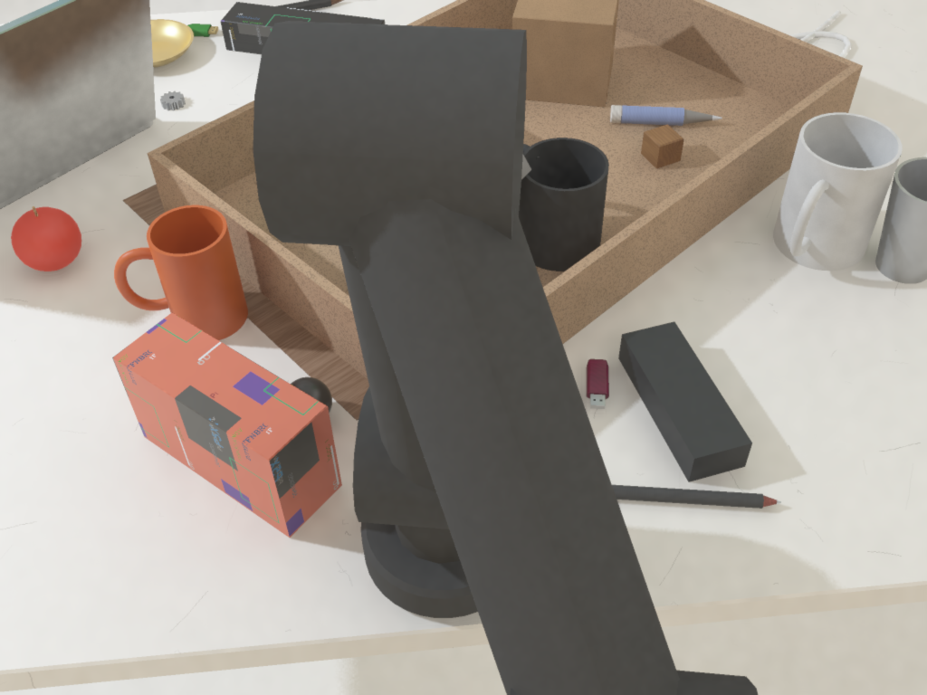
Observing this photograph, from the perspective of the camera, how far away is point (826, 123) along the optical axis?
90.7 centimetres

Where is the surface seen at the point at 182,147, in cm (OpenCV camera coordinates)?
(-26.9, -19.2, 95.9)

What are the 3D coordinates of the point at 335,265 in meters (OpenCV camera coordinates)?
(-0.120, -0.077, 0.939)

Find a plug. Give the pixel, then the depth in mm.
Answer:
(597,383), 827 mm

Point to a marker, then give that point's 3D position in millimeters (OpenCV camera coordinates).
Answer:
(657, 115), at (208, -249, 1072)

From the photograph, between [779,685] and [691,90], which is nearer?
[691,90]

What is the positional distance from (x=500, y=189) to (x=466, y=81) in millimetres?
41

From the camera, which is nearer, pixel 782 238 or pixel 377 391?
pixel 377 391

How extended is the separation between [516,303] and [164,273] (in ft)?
1.701

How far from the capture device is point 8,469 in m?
0.788

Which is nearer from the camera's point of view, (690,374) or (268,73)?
(268,73)

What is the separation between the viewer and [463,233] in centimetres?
37.9

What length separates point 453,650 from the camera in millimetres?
1602

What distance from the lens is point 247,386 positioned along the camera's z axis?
71.5 centimetres

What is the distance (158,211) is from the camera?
1004mm

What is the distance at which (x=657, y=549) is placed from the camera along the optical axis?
28.64 inches

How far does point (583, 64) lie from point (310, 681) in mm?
1033

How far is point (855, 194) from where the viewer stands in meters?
0.862

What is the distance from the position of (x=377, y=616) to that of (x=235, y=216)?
0.380m
